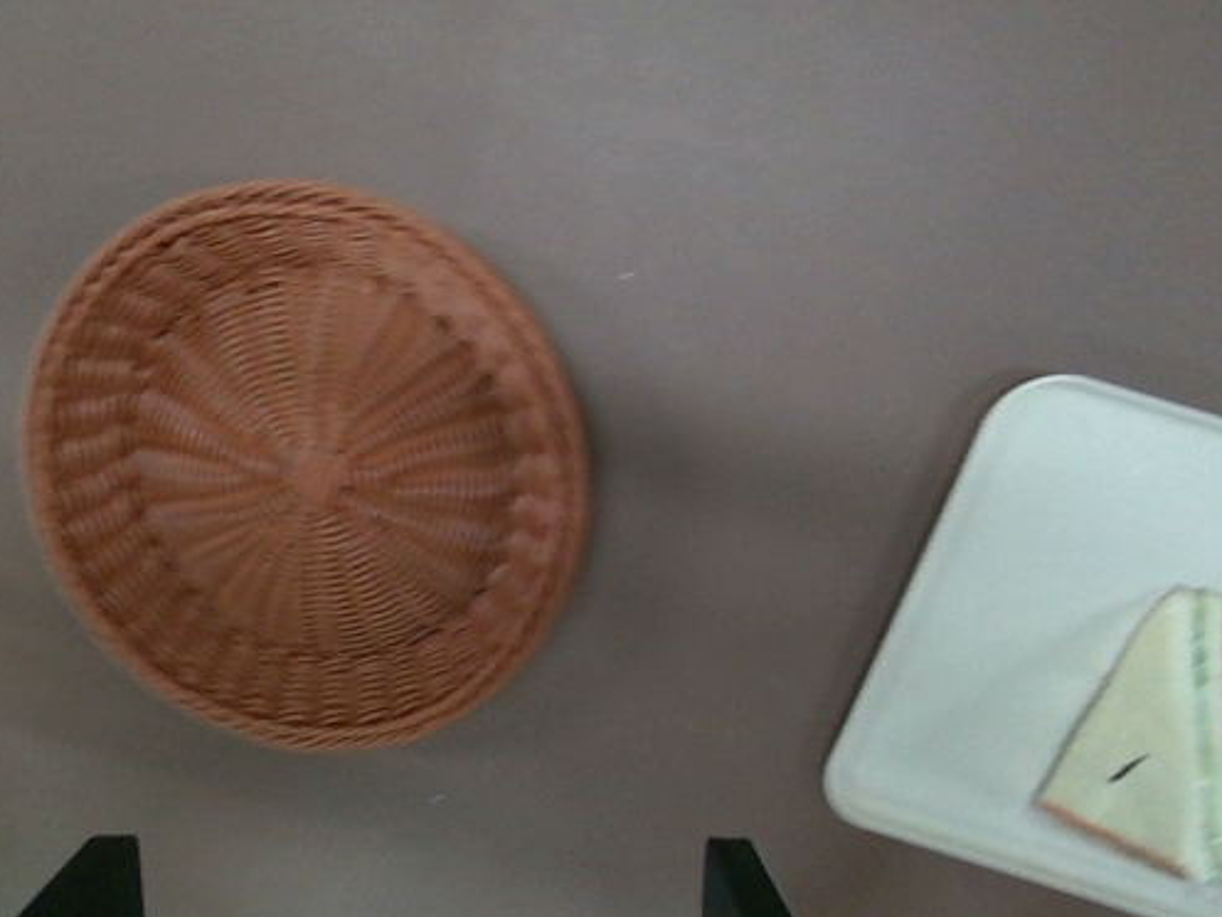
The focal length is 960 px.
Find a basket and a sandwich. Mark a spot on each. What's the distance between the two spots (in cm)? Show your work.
Basket: pixel (314, 459), depth: about 52.0 cm
Sandwich: pixel (1186, 738), depth: about 50.0 cm
Difference across the image: about 48.6 cm
Depth difference = 52.0 - 50.0 = 2.0 cm
Total distance = sqrt(difference across the image^2 + depth difference^2) = sqrt(48.6^2 + 2.0^2) = 48.6 cm
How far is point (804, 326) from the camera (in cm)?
47.1
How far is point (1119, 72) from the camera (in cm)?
41.8
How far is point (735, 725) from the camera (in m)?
0.545
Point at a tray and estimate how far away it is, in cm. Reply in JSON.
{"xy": [1038, 605], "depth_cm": 49.4}
